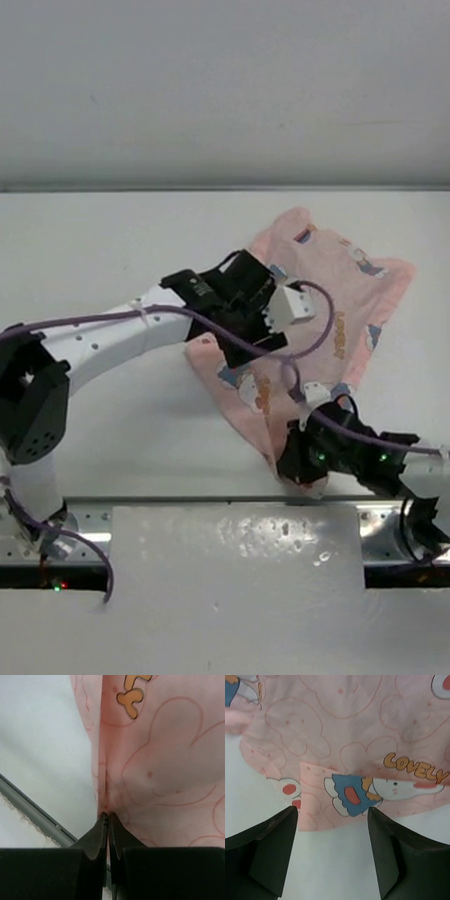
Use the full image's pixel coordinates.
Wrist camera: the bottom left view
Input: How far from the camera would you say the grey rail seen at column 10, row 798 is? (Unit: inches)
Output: The grey rail seen at column 10, row 798 has a depth from the camera of 7.7 in.
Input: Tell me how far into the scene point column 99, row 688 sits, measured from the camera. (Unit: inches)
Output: The estimated depth of point column 99, row 688 from the camera is 4.9 in.
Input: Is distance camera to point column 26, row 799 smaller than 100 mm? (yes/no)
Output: No
